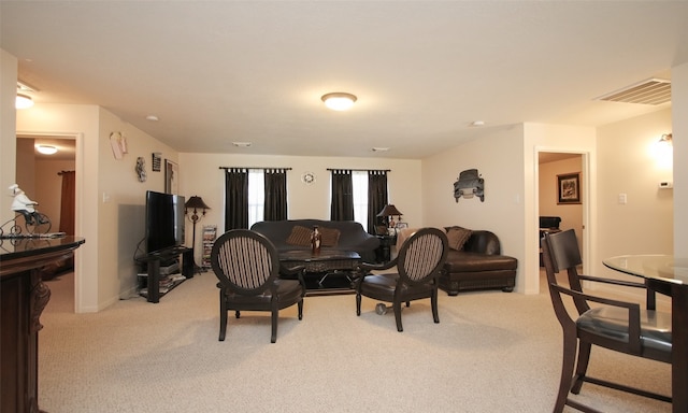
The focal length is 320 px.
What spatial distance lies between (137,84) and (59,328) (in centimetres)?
234

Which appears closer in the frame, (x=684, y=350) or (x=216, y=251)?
(x=684, y=350)

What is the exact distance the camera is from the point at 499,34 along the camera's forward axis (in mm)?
2070

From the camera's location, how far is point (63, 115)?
3449 millimetres

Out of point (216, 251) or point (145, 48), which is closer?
point (145, 48)

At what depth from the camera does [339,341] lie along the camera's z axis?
2.70 metres

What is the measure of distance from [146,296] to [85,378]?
6.73 ft

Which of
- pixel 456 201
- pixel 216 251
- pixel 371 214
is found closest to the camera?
pixel 216 251

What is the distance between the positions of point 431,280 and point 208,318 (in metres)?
2.27

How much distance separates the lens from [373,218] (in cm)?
689

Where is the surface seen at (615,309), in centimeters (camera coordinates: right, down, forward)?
(152, 58, 182)

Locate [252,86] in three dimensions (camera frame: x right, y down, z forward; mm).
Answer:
(-826, -1077, 2916)

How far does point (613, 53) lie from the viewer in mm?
2328

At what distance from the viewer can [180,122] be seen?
160 inches

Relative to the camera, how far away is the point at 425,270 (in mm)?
3045

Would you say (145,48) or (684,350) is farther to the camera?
(145,48)

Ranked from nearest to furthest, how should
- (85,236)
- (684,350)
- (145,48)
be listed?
1. (684,350)
2. (145,48)
3. (85,236)

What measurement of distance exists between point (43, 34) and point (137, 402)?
2.33 m

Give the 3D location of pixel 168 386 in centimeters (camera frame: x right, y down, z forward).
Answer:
(-109, 112, 202)

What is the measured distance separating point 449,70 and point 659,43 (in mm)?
1353

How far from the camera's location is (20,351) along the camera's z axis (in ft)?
4.58

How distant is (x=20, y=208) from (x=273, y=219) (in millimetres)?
4764

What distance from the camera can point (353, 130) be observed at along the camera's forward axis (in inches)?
182
